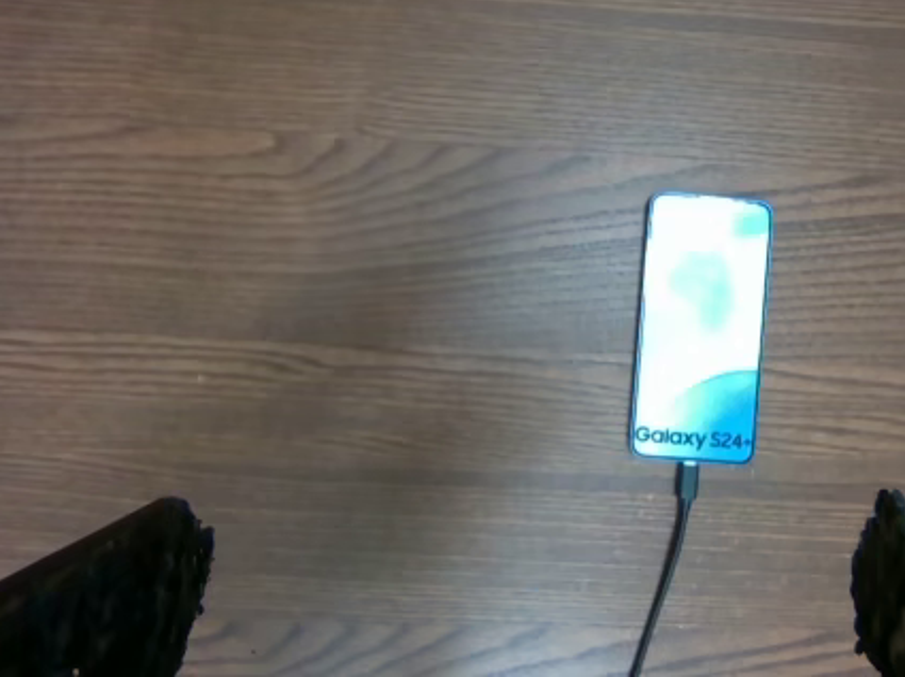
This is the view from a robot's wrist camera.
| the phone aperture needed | 7.5 cm |
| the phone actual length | 15.8 cm |
